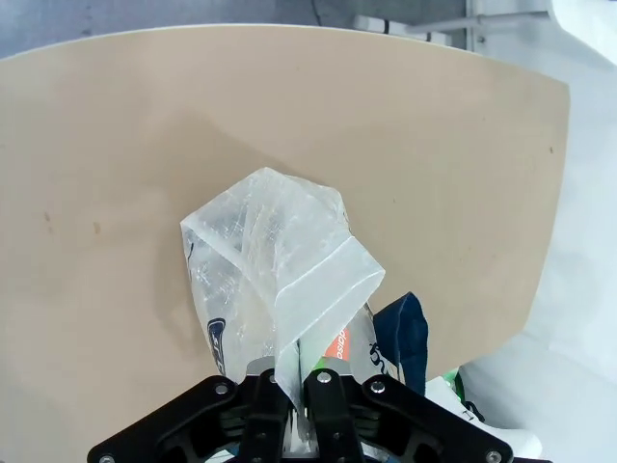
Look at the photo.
Q1. Camera-to-spot at pixel (456,318) range?
[a] 5 inches
[b] 11 inches
[c] 23 inches
[d] 50 inches
A1. [c] 23 inches

Q2. Give me the range from the camera to the spot at pixel (168,60).
[a] 2 inches
[b] 11 inches
[c] 3 inches
[d] 6 inches
A2. [b] 11 inches

Q3. Depth-wise, how much farther is the spot at pixel (491,401) than the spot at pixel (449,119)?
[a] 30 inches
[b] 103 inches
[c] 68 inches
[d] 45 inches
A3. [d] 45 inches

Q4. Work out how far the spot at pixel (530,268) is from the camera's viewpoint.
[a] 46 inches
[b] 15 inches
[c] 26 inches
[d] 8 inches
A4. [c] 26 inches

Q5. What distance is the spot at pixel (52,169) from the camera at?
[a] 18 inches
[b] 11 inches
[c] 6 inches
[d] 4 inches
A5. [b] 11 inches

